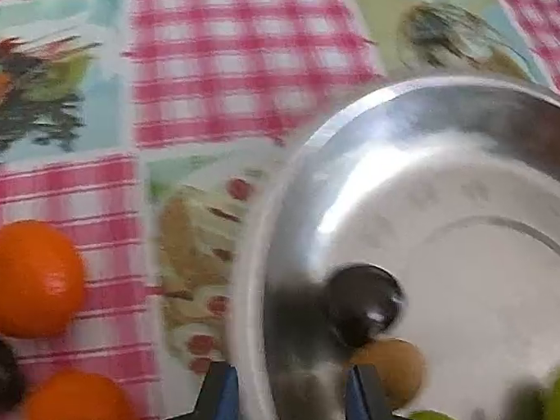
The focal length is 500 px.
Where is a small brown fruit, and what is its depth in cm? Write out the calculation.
Position in the image: (392, 368)
Edges: (371, 341), (418, 394)
Span in pixels = √((418 - 371)² + (394 - 341)²) = 71 px
True span ≈ 2.4 cm
Depth = focal length · true span / span in pixels = 500 · 2.4 / 71 = 16.9 cm
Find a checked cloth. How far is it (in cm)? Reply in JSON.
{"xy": [228, 51], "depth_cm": 23.6}
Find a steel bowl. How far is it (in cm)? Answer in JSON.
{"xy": [449, 110], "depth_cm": 21.1}
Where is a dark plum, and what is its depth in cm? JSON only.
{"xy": [363, 301], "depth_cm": 16.4}
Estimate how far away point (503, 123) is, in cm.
21.9
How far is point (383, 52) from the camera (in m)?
0.252
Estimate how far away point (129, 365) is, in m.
0.165
